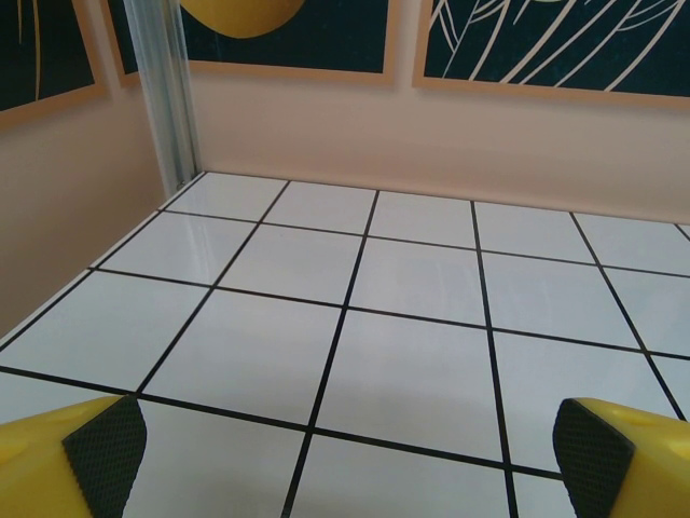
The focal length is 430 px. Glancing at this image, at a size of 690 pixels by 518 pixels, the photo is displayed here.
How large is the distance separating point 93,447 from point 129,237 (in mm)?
330

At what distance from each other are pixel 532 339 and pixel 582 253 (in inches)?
5.41

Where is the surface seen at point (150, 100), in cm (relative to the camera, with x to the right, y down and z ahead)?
(-20.2, -16.8, 44.4)

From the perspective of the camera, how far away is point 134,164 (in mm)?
434

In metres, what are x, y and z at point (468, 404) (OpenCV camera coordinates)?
(0.070, 0.079, 0.237)

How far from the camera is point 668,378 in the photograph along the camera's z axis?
0.842ft

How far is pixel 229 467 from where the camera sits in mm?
202

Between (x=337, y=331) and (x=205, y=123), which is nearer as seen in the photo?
(x=337, y=331)

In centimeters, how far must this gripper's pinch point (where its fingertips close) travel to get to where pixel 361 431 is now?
13.9

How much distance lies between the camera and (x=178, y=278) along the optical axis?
32.5 centimetres

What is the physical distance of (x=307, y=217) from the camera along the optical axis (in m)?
0.412

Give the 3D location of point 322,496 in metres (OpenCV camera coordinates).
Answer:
(-0.009, 0.107, 0.192)

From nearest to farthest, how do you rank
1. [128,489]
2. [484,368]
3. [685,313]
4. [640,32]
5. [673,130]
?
[128,489] → [484,368] → [685,313] → [640,32] → [673,130]

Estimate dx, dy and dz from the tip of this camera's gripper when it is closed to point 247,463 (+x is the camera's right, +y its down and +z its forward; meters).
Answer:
(-0.047, 0.063, 0.110)

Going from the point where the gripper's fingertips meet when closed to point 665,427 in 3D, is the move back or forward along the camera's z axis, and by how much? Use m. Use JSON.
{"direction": "back", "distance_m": 0.020}

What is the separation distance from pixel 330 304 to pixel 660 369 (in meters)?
0.214

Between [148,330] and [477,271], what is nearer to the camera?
[148,330]

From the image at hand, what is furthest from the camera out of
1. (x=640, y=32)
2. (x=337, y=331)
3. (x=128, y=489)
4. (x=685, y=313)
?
(x=640, y=32)

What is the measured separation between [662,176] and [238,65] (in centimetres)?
45.7

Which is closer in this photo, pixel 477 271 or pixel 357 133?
pixel 477 271

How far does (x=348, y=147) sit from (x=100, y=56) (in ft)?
0.832

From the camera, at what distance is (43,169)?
1.078ft

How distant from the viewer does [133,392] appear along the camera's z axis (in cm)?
23.6

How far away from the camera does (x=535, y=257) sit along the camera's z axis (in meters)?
0.365

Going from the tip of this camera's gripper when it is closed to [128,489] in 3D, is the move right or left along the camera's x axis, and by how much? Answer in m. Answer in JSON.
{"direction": "left", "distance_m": 0.047}

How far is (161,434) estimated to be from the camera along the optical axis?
21.5cm

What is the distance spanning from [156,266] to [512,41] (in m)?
0.379
